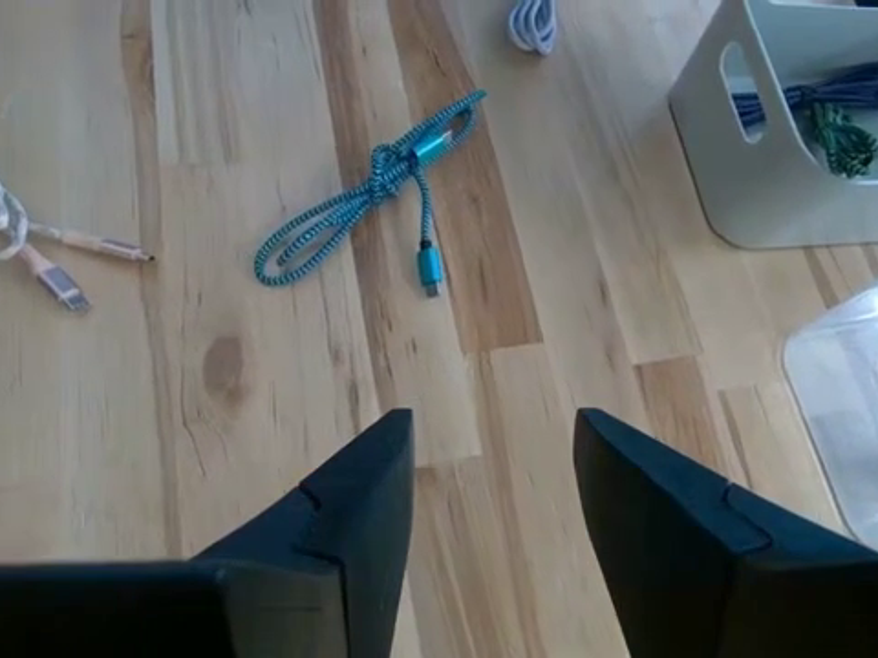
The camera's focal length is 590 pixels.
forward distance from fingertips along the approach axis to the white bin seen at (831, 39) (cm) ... 31.1
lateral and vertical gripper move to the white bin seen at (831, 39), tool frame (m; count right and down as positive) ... (0.228, -0.097)
